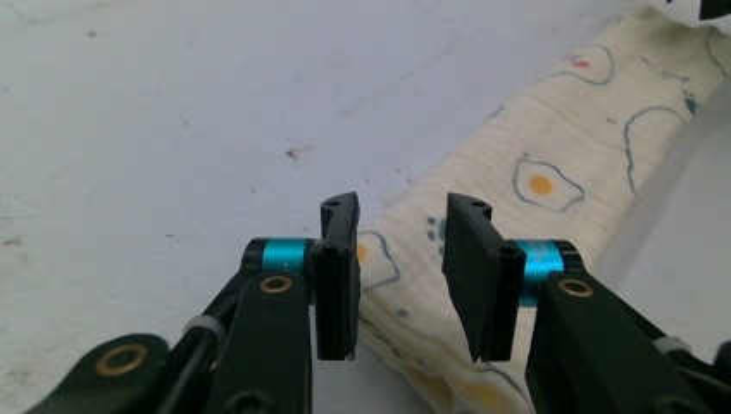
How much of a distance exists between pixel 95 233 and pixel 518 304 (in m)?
0.159

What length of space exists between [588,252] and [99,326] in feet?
0.611

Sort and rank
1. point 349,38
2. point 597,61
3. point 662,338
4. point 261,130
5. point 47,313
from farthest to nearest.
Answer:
1. point 349,38
2. point 597,61
3. point 261,130
4. point 47,313
5. point 662,338

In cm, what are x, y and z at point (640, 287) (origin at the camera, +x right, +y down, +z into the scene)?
(11.9, 3.5, 16.0)

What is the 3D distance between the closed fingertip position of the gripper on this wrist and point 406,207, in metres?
0.021

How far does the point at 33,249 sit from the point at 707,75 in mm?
364

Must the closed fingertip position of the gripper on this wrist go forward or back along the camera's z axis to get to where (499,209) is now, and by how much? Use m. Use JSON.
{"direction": "forward", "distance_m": 0.037}

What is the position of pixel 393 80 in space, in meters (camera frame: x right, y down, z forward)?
(0.017, -0.077, 0.226)

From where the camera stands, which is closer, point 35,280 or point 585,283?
point 585,283

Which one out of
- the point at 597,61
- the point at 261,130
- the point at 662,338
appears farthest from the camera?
the point at 597,61

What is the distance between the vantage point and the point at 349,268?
74 millimetres

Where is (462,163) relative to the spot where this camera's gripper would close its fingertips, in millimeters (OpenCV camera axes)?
(32, -26, 46)

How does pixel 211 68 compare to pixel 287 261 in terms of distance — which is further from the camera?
pixel 211 68

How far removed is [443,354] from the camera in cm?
9.6

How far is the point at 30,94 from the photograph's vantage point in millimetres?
191

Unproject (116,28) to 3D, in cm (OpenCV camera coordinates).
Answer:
(-15.4, -11.1, 23.0)

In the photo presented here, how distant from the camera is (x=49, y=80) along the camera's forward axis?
198mm

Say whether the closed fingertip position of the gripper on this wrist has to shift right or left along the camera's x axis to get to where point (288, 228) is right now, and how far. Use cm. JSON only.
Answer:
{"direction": "left", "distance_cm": 4.2}

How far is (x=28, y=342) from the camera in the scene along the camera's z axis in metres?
0.125

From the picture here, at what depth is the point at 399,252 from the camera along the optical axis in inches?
4.52

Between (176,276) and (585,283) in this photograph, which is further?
(176,276)

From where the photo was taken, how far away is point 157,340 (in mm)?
58

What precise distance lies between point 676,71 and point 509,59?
0.097m

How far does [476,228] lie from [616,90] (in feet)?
0.598

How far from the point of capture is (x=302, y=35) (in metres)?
0.244

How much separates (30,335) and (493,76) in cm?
25.9

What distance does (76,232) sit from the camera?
5.88 inches
